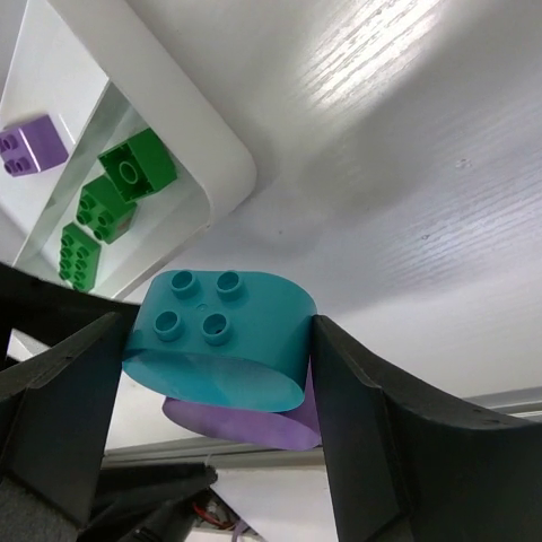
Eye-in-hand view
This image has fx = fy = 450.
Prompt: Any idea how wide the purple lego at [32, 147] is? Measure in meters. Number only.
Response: 0.032

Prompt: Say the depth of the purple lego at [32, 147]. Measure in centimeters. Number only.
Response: 29.0

